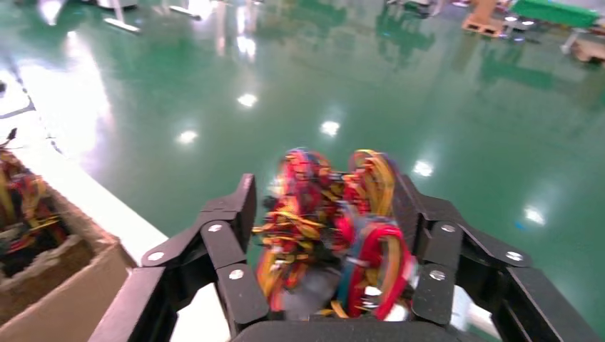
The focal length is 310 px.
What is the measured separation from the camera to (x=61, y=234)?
44.1cm

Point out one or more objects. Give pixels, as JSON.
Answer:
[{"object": "blurred wires", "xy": [322, 235]}]

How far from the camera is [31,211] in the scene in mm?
411
